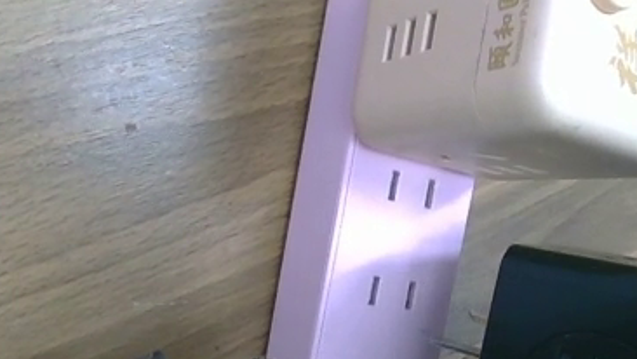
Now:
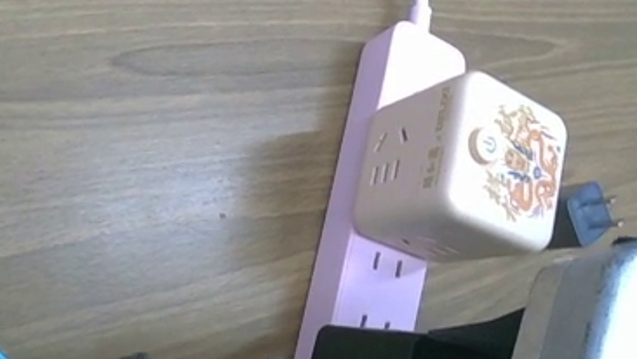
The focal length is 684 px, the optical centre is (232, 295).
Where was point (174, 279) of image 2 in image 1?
[60, 244]
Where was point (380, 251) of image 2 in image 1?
[398, 170]
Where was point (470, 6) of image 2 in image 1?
out of view
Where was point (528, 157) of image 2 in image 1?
out of view
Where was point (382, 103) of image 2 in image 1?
out of view
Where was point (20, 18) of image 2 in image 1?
out of view
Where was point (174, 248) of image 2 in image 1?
[54, 192]
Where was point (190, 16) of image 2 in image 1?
out of view
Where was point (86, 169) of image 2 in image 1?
out of view
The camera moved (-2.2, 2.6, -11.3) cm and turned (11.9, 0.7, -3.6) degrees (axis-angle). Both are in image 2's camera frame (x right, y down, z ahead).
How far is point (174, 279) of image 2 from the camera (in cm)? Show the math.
Same point in image 1: (60, 244)
Lens distortion: small
Without the rotation = (60, 244) rotated by (-11.9, -0.7, 3.6) degrees = (49, 376)
Shift in x = 49 - 174 = -125 px
Pixels from centre = 49 - 232 = -183 px
Depth = (focal length · move right - pixels from centre · move ahead) / shift = (684 · (-2.2) - (-183) · (-11.3)) / (-125) = (-1504.8 - 2067.9) / (-125) = -3572.7 / (-125) = 28.6 cm
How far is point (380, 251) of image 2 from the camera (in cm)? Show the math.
Same point in image 1: (398, 170)
Lens distortion: small
Without the rotation = (398, 170) rotated by (-11.9, -0.7, 3.6) degrees = (390, 324)
Shift in y = 324 - 251 = 73 px
Pixels from centre = 324 - 295 = 29 px
Depth = (focal length · move down - pixels from centre · move ahead) / shift = (684 · 2.6 - 29 · (-11.3)) / 73 = (1778.4 - (-327.7)) / 73 = 2106.1 / 73 = 28.9 cm
